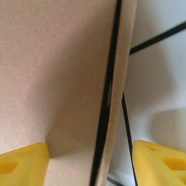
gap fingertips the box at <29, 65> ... 59 mm.
